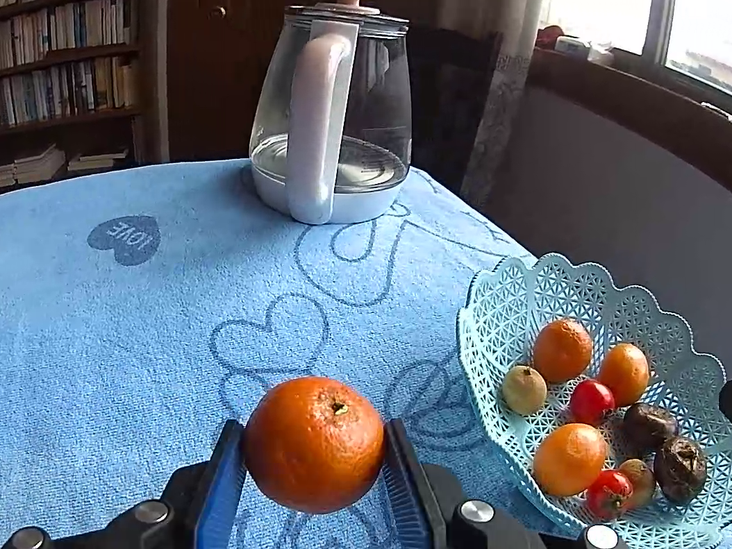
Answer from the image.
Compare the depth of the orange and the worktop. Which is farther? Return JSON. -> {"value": "worktop"}
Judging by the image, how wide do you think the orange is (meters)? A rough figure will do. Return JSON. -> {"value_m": 0.04}
